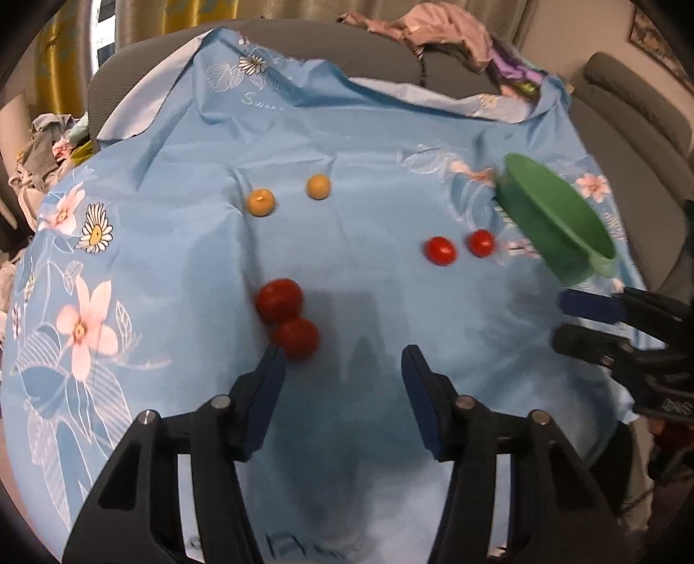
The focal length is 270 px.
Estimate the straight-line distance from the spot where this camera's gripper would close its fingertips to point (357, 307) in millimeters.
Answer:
70

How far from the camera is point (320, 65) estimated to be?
0.368m

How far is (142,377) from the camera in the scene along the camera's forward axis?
0.132m

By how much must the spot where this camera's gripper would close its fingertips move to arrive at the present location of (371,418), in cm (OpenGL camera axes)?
(1.5, -4.9, -1.9)

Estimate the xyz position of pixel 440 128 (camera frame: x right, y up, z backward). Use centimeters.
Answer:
(19.6, 32.7, -46.7)

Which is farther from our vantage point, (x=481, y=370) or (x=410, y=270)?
(x=410, y=270)

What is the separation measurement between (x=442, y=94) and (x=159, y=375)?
742 millimetres

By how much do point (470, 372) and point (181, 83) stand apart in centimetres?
60.1

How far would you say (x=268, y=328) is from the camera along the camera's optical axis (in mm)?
159

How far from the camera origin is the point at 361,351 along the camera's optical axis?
178 millimetres

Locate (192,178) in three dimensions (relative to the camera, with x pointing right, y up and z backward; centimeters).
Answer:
(-15.4, 10.4, -21.5)

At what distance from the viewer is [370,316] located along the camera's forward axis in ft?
0.641

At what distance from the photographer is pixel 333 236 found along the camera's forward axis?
0.779 feet

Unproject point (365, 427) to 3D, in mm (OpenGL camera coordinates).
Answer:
(11, -88, -145)

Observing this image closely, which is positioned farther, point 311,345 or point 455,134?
point 455,134

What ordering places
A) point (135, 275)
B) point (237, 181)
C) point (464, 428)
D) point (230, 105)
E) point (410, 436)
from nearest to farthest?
point (464, 428), point (410, 436), point (135, 275), point (237, 181), point (230, 105)

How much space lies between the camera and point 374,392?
0.161 metres

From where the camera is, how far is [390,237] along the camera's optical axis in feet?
0.817

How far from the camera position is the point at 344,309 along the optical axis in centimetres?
19.6

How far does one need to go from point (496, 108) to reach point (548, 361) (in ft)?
2.107

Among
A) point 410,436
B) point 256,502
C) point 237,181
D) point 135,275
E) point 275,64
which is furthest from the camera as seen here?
point 275,64

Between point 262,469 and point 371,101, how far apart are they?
623mm

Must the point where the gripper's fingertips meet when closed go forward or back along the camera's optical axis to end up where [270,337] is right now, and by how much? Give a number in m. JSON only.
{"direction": "forward", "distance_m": 0.025}

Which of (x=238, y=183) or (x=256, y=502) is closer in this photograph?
(x=256, y=502)

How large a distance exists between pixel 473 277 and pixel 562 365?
127mm

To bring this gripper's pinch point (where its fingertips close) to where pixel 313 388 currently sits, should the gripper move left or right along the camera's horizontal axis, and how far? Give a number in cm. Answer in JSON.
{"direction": "left", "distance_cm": 2.1}

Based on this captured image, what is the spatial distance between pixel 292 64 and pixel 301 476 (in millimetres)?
555
